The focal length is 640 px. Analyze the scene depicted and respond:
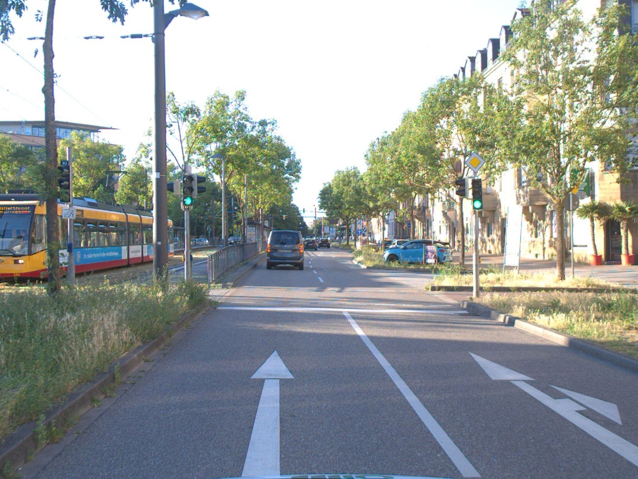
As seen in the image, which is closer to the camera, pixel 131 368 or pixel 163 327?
pixel 131 368

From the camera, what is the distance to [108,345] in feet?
25.2

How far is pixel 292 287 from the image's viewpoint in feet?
67.0

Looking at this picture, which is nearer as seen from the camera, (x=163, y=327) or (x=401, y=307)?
(x=163, y=327)

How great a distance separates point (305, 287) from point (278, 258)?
10.7 metres

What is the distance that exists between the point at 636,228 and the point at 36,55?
34.5 meters

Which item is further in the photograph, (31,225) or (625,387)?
(31,225)

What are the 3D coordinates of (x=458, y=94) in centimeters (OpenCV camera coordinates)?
(704, -697, 3261)

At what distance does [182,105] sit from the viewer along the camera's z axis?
785 inches

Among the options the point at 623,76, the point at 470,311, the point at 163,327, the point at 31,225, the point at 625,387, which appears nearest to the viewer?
the point at 625,387

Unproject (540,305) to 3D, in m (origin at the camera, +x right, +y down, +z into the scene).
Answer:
(4.79, 1.36, 14.00)

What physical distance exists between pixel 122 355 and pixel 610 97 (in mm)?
18028

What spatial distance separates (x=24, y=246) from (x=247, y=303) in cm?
1199

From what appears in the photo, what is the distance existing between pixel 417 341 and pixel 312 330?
6.20 ft

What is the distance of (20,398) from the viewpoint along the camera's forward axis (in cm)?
511

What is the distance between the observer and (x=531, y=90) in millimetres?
21640

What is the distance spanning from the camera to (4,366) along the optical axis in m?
5.91

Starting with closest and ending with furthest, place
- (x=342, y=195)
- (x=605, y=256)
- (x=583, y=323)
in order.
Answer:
1. (x=583, y=323)
2. (x=605, y=256)
3. (x=342, y=195)

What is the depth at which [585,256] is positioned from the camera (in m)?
38.3

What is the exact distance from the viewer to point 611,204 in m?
36.2

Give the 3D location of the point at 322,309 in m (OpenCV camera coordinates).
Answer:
(0.08, 1.49, 14.35)

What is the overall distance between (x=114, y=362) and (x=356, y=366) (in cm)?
287

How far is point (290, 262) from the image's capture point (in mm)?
31078
